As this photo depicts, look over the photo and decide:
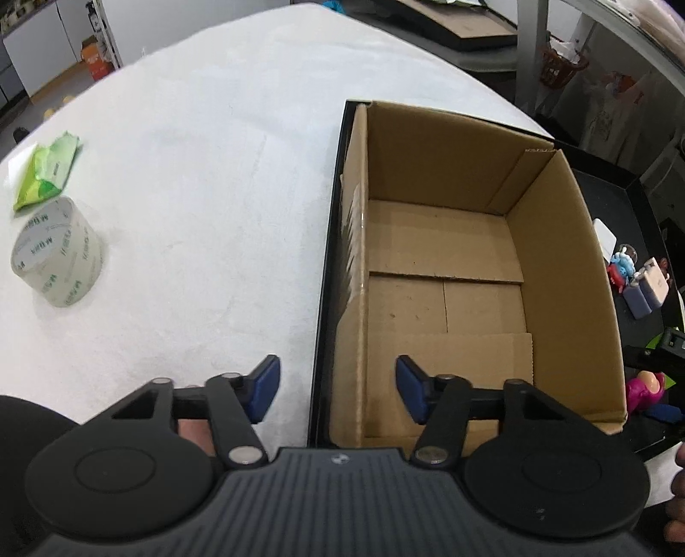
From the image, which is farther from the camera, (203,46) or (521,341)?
(203,46)

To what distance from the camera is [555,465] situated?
0.154ft

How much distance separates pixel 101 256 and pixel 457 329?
11.78 inches

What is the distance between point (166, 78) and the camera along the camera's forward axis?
1.156ft

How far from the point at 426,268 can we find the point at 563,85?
57.8 centimetres

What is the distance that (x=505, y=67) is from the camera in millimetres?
472

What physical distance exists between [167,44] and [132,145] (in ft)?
3.942

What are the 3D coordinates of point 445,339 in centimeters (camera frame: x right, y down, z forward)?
(7.2, 3.6, 20.3)

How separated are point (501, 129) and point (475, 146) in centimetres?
2.3

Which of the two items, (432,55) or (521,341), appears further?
(432,55)

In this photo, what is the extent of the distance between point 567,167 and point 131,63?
5.130 ft

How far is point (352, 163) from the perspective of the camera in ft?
0.568

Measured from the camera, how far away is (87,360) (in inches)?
7.33

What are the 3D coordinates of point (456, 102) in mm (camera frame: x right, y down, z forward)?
(146, -227, 328)

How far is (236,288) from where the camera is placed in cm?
21.7

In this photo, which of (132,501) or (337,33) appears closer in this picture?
(132,501)

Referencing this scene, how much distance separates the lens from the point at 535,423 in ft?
0.205

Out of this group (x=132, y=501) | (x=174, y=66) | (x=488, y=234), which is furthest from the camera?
(x=174, y=66)

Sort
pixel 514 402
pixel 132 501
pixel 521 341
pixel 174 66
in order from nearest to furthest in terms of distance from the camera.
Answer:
pixel 132 501
pixel 514 402
pixel 521 341
pixel 174 66

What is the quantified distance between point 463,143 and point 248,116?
9.15 inches

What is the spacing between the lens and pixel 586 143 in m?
0.481

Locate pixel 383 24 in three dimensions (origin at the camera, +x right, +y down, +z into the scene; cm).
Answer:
(9.4, -55.3, 50.3)

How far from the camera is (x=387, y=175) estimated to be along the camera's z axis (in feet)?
0.730
